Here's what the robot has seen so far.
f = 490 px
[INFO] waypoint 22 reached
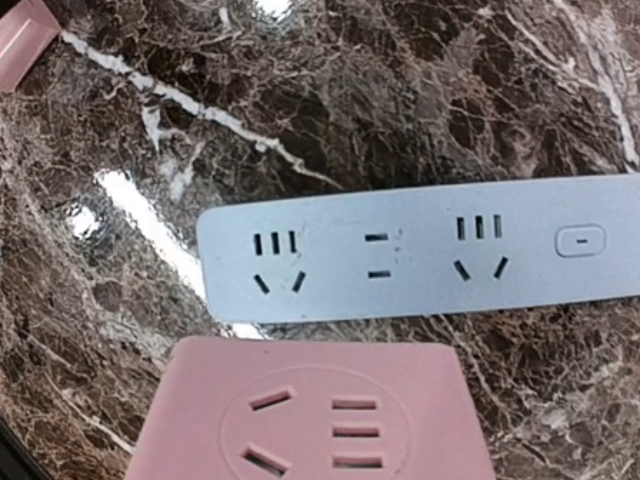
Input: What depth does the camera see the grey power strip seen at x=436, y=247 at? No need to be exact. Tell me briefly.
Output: Looks like 161 mm.
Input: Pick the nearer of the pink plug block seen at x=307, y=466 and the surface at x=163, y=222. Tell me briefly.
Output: The pink plug block seen at x=307, y=466 is nearer.
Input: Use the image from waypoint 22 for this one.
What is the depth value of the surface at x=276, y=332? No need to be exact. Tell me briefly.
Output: About 203 mm from the camera.
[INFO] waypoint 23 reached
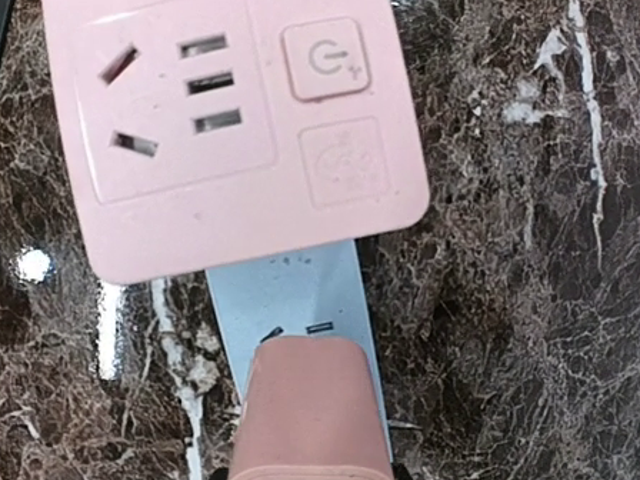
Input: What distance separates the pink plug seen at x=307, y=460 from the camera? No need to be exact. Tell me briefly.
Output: It's roughly 68 mm from the lens.
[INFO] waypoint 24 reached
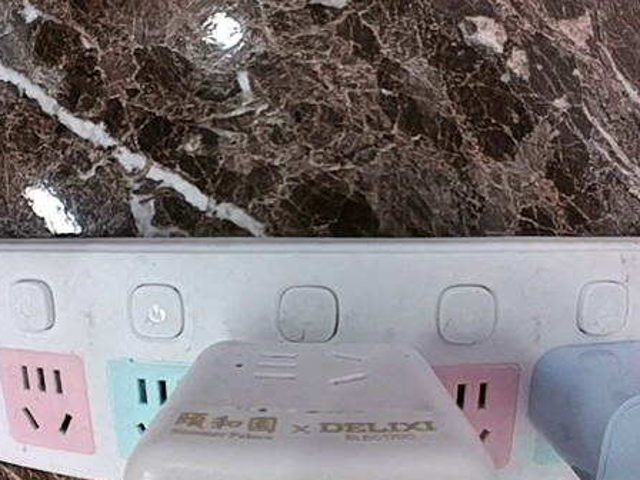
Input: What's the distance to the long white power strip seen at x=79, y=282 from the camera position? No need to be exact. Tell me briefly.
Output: It's 127 mm away.
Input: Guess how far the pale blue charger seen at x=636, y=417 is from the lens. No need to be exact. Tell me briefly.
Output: 83 mm.
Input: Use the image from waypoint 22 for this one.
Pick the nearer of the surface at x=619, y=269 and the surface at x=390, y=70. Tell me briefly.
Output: The surface at x=619, y=269 is closer.
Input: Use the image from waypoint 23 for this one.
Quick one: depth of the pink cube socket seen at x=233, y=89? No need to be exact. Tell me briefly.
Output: Roughly 74 mm.
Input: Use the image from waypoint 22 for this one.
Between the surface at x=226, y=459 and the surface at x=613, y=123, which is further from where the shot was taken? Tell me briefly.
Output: Farther: the surface at x=613, y=123
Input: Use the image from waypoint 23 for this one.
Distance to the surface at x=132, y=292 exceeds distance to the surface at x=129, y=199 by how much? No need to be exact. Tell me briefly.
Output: 89 mm farther.
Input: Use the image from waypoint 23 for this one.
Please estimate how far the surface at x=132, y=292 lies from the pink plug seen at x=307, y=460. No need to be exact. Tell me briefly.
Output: About 117 mm, straight-line.
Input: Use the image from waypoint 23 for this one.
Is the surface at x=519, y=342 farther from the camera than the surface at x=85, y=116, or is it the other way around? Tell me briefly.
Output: The surface at x=519, y=342 is farther.
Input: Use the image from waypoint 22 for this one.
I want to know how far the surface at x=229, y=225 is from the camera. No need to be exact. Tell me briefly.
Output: About 172 mm.
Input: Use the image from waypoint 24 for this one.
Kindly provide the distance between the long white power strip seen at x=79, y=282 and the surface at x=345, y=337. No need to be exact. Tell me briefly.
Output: Close to 76 mm.
